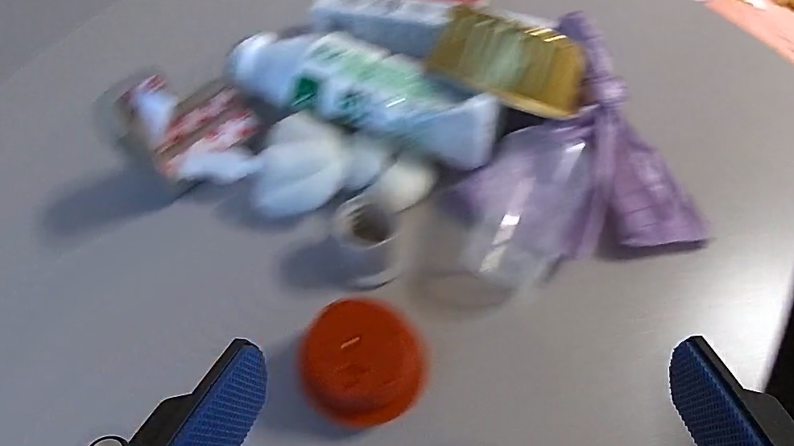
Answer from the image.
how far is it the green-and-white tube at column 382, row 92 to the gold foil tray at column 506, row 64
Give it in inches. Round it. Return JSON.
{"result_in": 2}

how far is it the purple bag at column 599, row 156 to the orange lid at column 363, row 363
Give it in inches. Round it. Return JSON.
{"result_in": 6}

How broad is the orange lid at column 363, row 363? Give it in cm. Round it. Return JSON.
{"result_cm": 4}

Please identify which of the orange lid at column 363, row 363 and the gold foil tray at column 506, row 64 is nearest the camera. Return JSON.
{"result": "orange lid"}

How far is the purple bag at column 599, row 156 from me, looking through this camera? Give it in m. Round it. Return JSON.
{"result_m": 0.23}

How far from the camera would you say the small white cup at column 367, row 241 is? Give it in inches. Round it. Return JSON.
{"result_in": 8}

